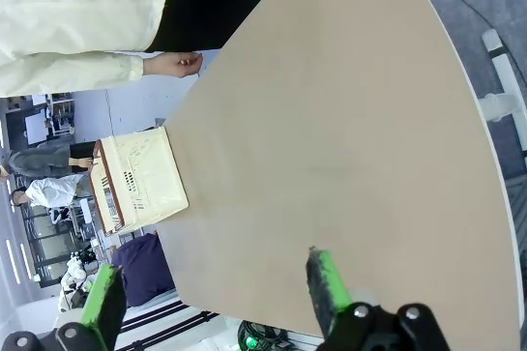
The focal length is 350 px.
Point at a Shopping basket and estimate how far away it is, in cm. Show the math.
Position in the image: (138, 180)
Opposite edges: (121, 135), (149, 223)
Apparent size = √((149 − 121)² + (223 − 135)²) = 92 px
Real size ≈ 26.2 cm
Depth = focal length × real size ÷ apparent size = 350 × 26.2 ÷ 92 = 99.7 cm
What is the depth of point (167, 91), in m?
3.28
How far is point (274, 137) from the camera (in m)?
0.61
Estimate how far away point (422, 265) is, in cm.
39.4
